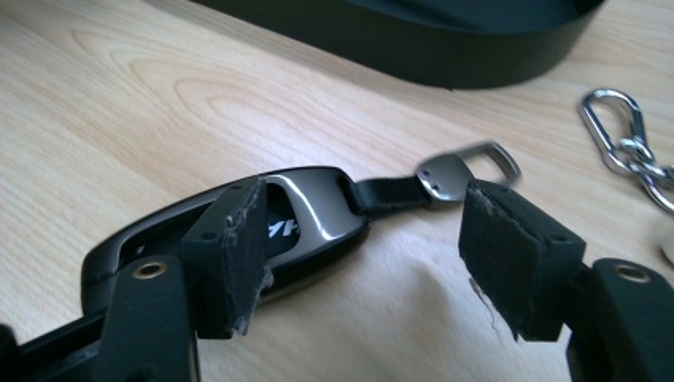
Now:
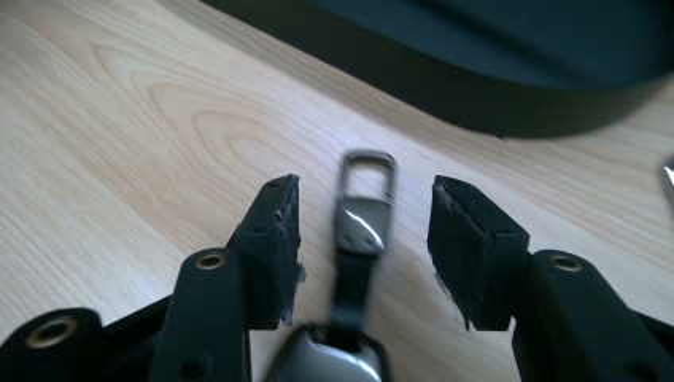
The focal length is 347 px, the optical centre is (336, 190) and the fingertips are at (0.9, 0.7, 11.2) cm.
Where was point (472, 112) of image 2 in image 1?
[424, 65]
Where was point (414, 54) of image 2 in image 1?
[371, 15]
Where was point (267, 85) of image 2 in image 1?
[242, 57]
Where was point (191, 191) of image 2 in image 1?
[175, 143]
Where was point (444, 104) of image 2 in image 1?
[400, 61]
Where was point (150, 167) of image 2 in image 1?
[133, 126]
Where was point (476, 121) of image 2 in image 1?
[429, 77]
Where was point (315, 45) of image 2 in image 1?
[284, 22]
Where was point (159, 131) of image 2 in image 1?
[141, 96]
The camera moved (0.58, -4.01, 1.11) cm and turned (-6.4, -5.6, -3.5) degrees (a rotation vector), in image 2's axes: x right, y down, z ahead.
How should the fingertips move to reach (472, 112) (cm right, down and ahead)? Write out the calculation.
In image 1: (424, 65)
Lens distortion: small
With the camera's turn undone = (424, 65) rotated by (6.4, 5.6, 3.5) degrees = (476, 21)
Shift in y = 21 − 112 = -91 px
Pixels from centre = 21 − 190 = -169 px
Depth = (focal length × move down − pixels from centre × move ahead) ÷ shift = (347 × (-4.01) − (-169) × 1.11) ÷ (-91) = (-1391.47 − (-187.59)) ÷ (-91) = -1203.88 ÷ (-91) = 13.2 cm
Right of the camera = (x − centre x) × depth ÷ focal length = (472 − 336) × 13.2 ÷ 347 = 5.2 cm
Down from the camera = (y − centre y) × depth ÷ focal length = (112 − 190) × 13.2 ÷ 347 = -3.0 cm
From the fingertips = (right, down, depth) − fingertips = (5.2, -3.0, 13.2) − (0.9, 0.7, 11.2) = (4.3, -3.7, 2.0) cm
Would closing now pinch that exact spot? no
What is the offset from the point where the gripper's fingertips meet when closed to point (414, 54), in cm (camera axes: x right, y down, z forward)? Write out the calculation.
In image 1: (371, 15)
Lens distortion: small
With the camera's turn undone = (371, 15) rotated by (6.4, 5.6, 3.5) degrees = (422, -37)
Shift in y = -37 − 54 = -91 px
Pixels from centre = -37 − 190 = -227 px
Depth = (focal length × move down − pixels from centre × move ahead) ÷ shift = (347 × (-4.01) − (-227) × 1.11) ÷ (-91) = (-1391.47 − (-251.97)) ÷ (-91) = -1139.5 ÷ (-91) = 12.5 cm
Right of the camera = (x − centre x) × depth ÷ focal length = (414 − 336) × 12.5 ÷ 347 = 2.8 cm
Down from the camera = (y − centre y) × depth ÷ focal length = (54 − 190) × 12.5 ÷ 347 = -4.9 cm
From the fingertips = (right, down, depth) − fingertips = (2.8, -4.9, 12.5) − (0.9, 0.7, 11.2) = (1.9, -5.6, 1.3) cm
Would closing now pinch that exact spot? no
